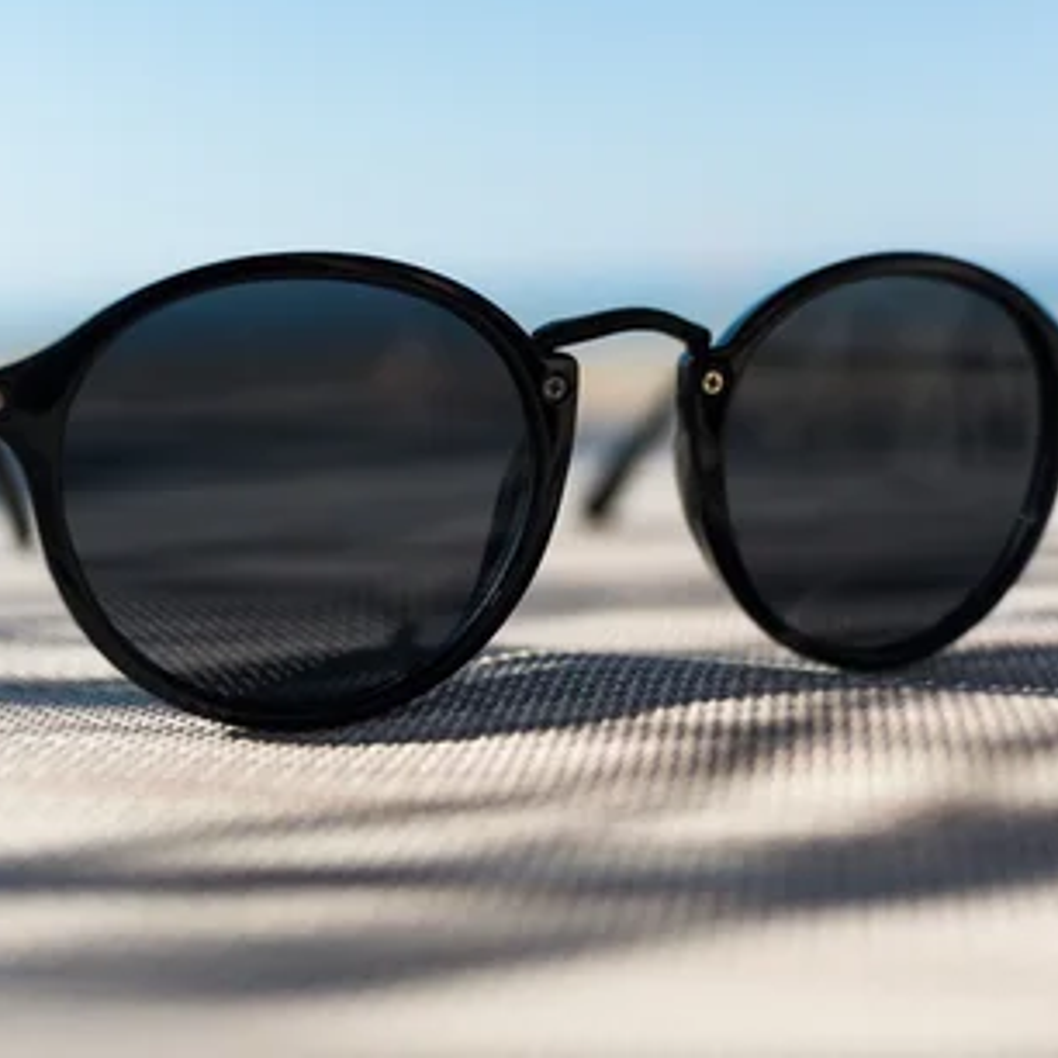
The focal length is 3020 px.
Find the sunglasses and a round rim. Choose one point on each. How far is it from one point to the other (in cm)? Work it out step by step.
Sunglasses: at (447, 471), depth ≈ 30.9 cm
Round rim: at (305, 267), depth ≈ 29.3 cm
Gap in the image plane ≈ 2.4 cm
Depth gap = 30.9 − 29.3 = 1.6 cm
Total distance = √(gap in the image plane² + depth gap²) = √(2.4² + 1.6²) = 2.9 cm
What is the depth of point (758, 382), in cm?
32.2
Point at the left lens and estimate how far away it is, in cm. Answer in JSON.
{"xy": [295, 489], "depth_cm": 31.0}
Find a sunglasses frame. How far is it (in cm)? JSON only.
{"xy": [551, 451], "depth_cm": 30.0}
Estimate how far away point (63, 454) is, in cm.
28.5
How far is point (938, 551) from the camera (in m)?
0.330
